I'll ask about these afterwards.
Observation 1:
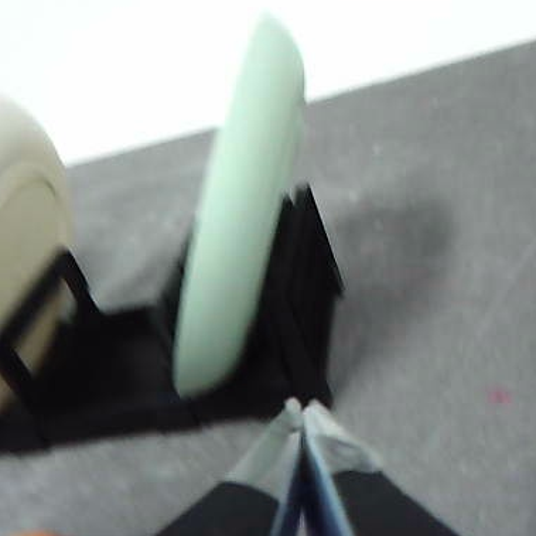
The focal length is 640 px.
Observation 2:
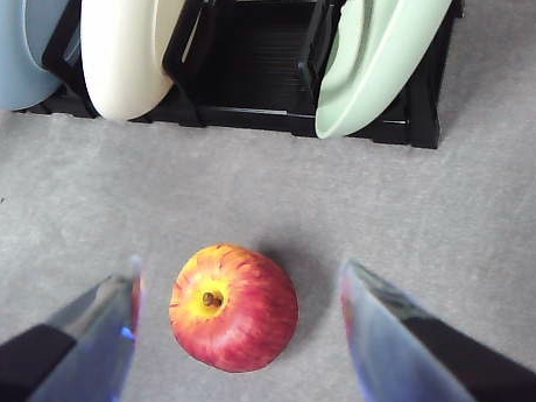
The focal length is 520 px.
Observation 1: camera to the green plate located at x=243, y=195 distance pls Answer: 10.0 inches.
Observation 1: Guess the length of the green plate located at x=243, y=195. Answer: 7.0 inches.
